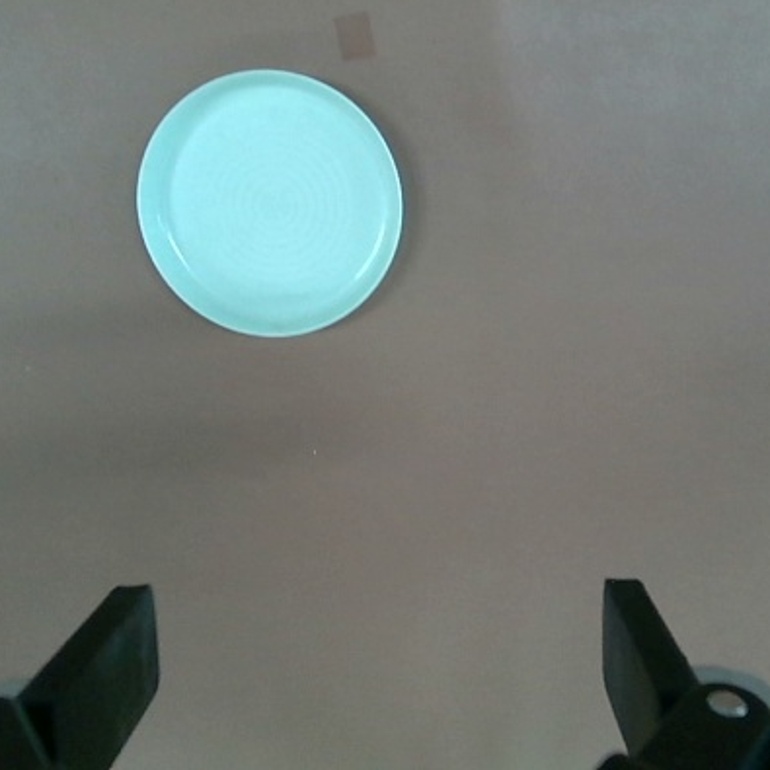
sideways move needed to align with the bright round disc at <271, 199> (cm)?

The off-center distance of the bright round disc at <271, 199> from the gripper centerline is 10.4 cm left.

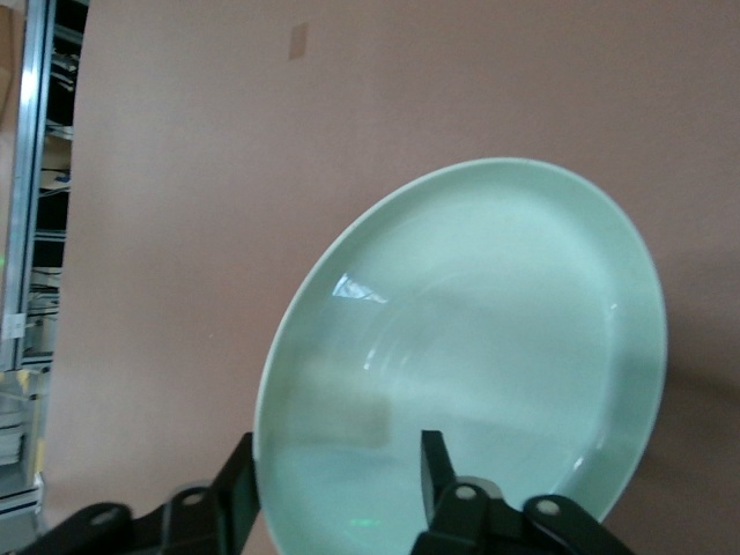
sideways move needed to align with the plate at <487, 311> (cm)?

The off-center distance of the plate at <487, 311> from the gripper centerline is 5.6 cm right.

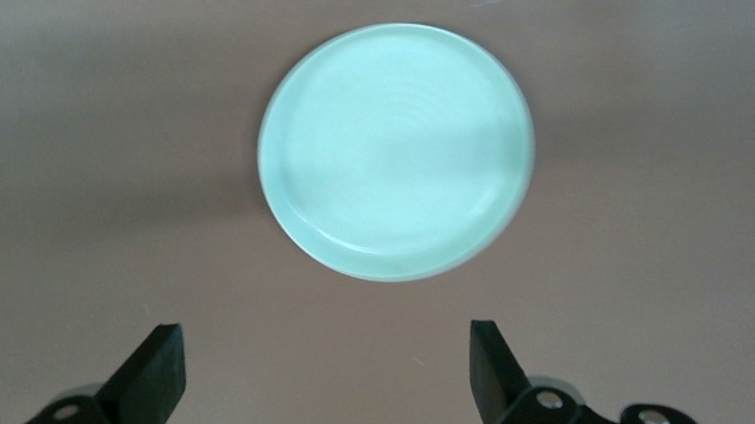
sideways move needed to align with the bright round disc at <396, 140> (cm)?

The off-center distance of the bright round disc at <396, 140> from the gripper centerline is 3.6 cm right.

